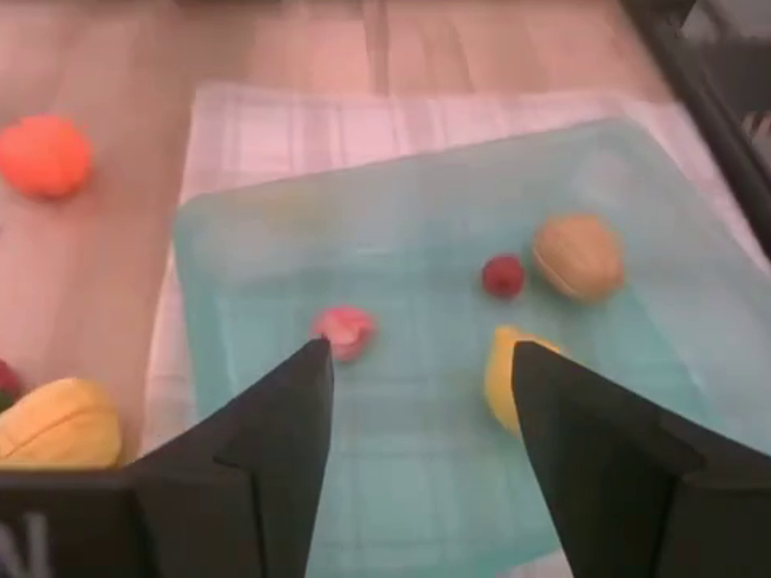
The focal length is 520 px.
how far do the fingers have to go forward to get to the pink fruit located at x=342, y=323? 5.7 inches
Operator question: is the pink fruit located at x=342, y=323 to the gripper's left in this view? Yes
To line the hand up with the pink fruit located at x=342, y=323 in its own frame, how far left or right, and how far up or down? 0.9 inches to the left and 2.2 inches down
